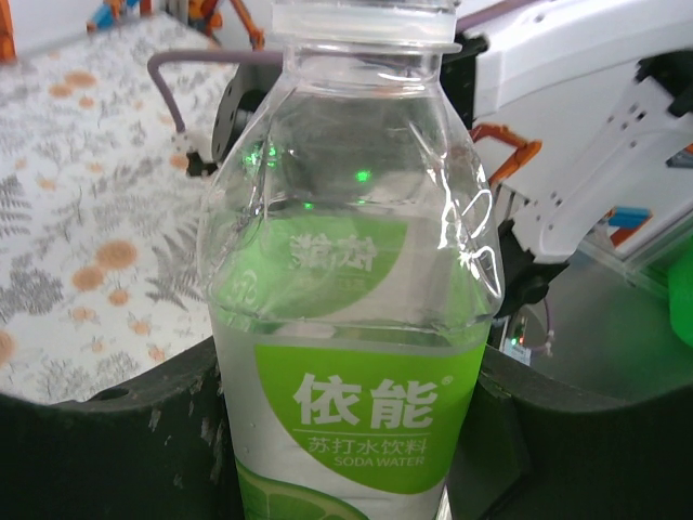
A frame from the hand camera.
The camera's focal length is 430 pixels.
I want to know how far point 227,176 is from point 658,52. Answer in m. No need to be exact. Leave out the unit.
0.32
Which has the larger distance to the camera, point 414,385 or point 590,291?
point 590,291
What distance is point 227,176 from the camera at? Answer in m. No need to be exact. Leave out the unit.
0.08
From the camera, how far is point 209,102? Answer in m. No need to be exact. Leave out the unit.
0.69
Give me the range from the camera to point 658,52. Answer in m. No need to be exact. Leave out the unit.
0.27
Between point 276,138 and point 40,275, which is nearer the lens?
point 276,138
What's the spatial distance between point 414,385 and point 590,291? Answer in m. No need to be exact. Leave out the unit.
0.75
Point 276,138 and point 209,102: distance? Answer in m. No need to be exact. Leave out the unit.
0.68
